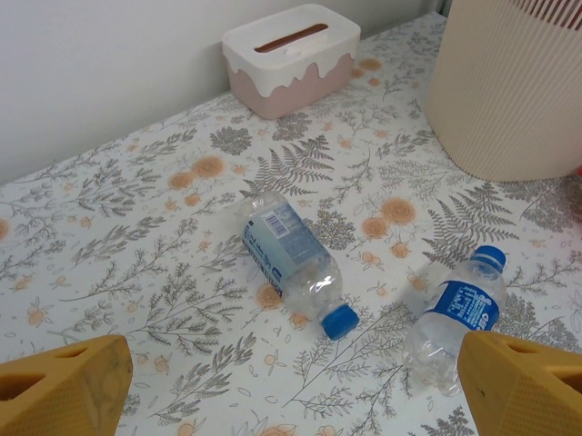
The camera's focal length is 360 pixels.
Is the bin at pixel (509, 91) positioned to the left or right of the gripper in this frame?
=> Right
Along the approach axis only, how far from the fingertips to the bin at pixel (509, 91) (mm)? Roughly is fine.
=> 317 mm
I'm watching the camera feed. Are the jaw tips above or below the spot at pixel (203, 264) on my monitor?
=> Below
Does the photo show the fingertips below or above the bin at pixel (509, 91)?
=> Below
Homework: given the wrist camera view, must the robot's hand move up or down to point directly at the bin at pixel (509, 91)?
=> Up
